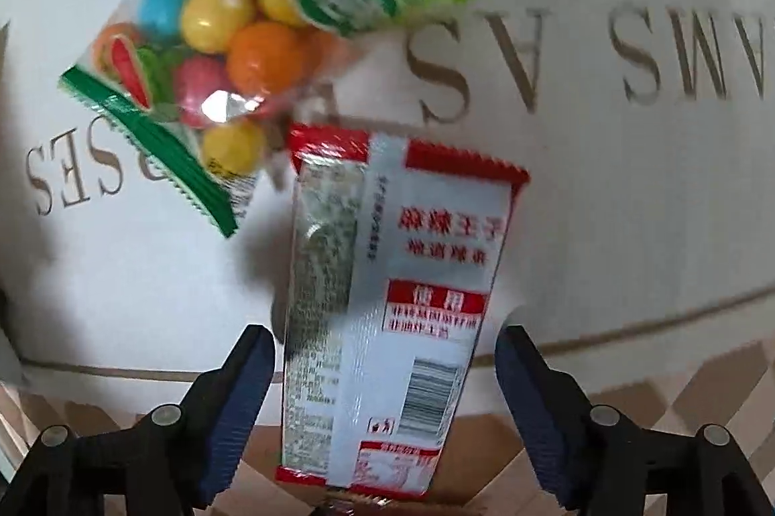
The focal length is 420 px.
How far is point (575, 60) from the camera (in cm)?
9.7
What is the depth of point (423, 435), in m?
0.13
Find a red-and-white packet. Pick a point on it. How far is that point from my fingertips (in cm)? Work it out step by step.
Where the fingertips would meet: at (385, 340), depth ~ 12.9 cm
Red-and-white packet: at (399, 222), depth ~ 10.7 cm
Ahead = object depth - fingertip depth = 10.7 - 12.9 = -2.2 cm
Right of the fingertips ~ 0.3 cm
Down from the fingertips ~ -3.8 cm
Straight-line distance = sqrt(ahead**2 + right**2 + down**2) = sqrt((-2.2)**2 + 0.3**2 + (-3.8)**2) = 4.4 cm
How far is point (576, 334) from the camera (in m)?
0.12
